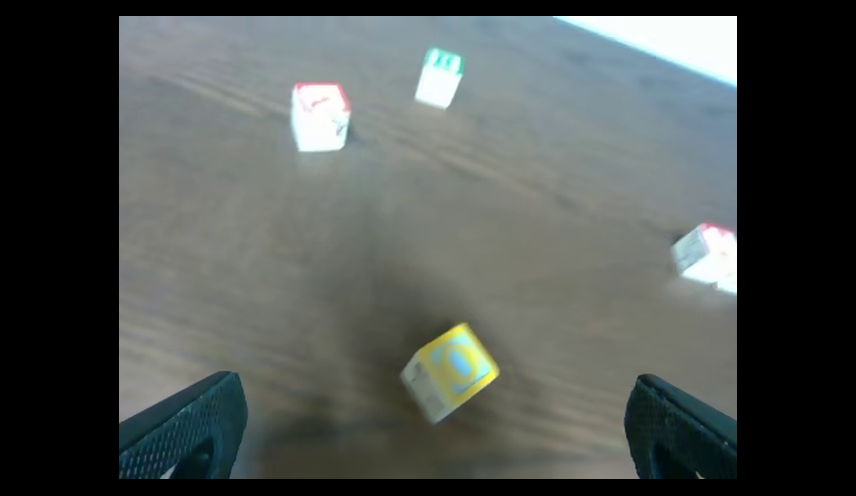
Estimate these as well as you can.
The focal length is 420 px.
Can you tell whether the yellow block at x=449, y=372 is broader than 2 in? no
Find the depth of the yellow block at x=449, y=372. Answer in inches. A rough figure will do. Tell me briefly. 7 in or so.
